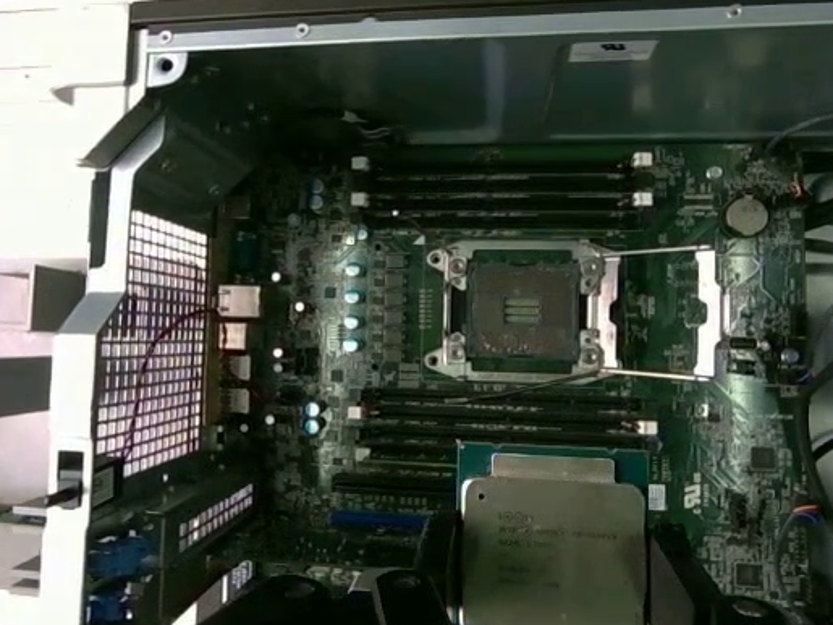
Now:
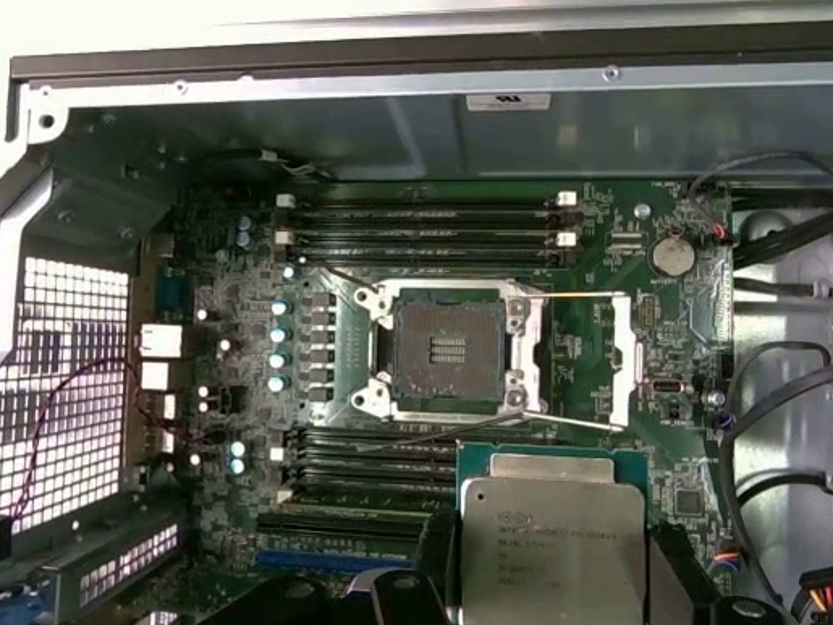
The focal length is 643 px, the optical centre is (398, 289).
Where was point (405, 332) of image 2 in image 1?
[479, 293]
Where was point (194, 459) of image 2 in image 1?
[269, 419]
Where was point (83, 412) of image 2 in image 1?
[172, 366]
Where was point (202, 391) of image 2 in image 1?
[277, 352]
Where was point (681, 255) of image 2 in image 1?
[755, 214]
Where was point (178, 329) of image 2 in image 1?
[256, 289]
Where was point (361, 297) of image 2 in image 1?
[434, 259]
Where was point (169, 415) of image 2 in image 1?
[244, 375]
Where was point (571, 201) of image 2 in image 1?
[647, 162]
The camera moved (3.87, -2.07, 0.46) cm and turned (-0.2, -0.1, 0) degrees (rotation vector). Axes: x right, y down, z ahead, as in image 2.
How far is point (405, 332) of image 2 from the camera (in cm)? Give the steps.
Match in image 1: (479, 293)
Lens distortion: small
With the camera's turn undone = (479, 293) rotated by (0.2, 0.1, 0) degrees = (480, 291)
Shift in x = 480 - 405 = 75 px
Pixels from centre = 480 - 398 = 82 px
Depth = (focal length · move right - pixels from centre · move ahead) / shift = (643 · 3.87 - 82 · 0.46) / 75 = (2488.41 - 37.72) / 75 = 2450.69 / 75 = 32.7 cm
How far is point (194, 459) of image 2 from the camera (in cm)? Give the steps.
Match in image 1: (269, 419)
Lens distortion: small
With the camera's turn undone = (269, 419) rotated by (0.2, 0.1, 0) degrees = (270, 417)
Shift in x = 270 - 194 = 76 px
Pixels from centre = 270 - 398 = -128 px
Depth = (focal length · move right - pixels from centre · move ahead) / shift = (643 · 3.87 - (-128) · 0.46) / 76 = (2488.41 - (-58.88)) / 76 = 2547.29 / 76 = 33.5 cm
